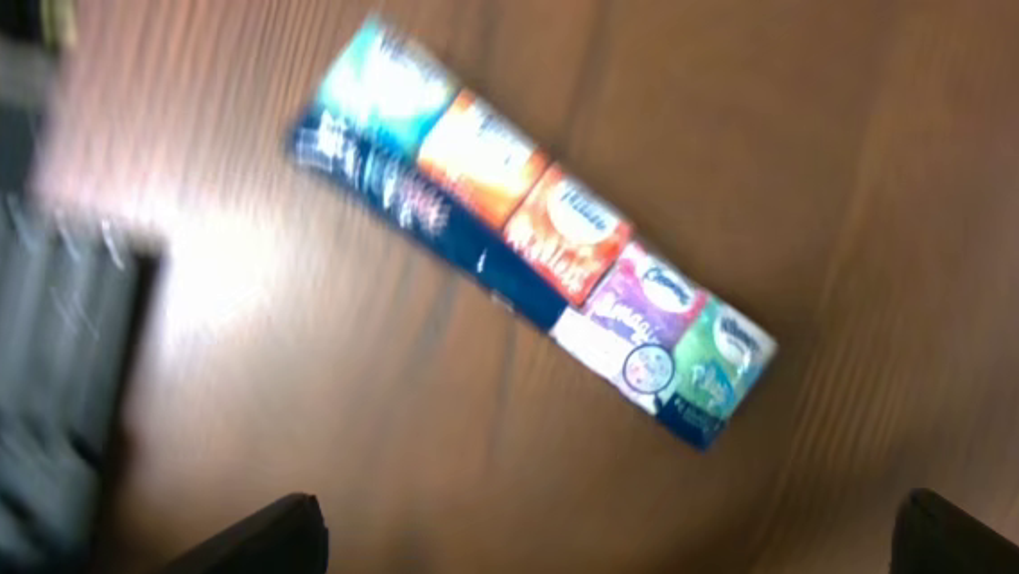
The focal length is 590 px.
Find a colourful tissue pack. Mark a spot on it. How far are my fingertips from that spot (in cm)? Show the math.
Where the fingertips would meet: at (560, 529), depth ≈ 9.5 cm
Colourful tissue pack: at (400, 135), depth ≈ 27.3 cm
Ahead = object depth - fingertip depth = 27.3 - 9.5 = 17.8 cm
Right of the fingertips ≈ -7.7 cm
Down from the fingertips ≈ -12.2 cm
Straight-line distance = √(ahead² + right² + down²) = √(17.8² + (-7.7)² + (-12.2)²) = 22.9 cm
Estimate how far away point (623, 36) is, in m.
0.344
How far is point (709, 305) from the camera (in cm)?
30.8
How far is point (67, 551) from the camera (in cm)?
30.7
